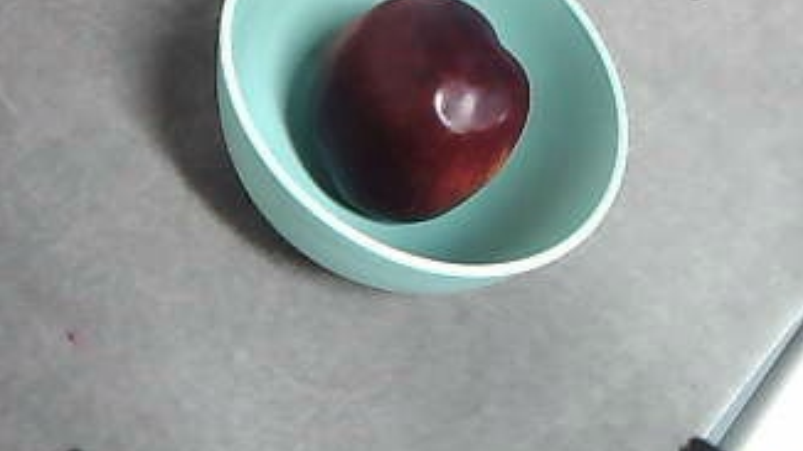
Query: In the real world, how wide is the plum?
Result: 0.058 metres or so.
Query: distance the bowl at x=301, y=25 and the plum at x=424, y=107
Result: They're about 0.065 metres apart.
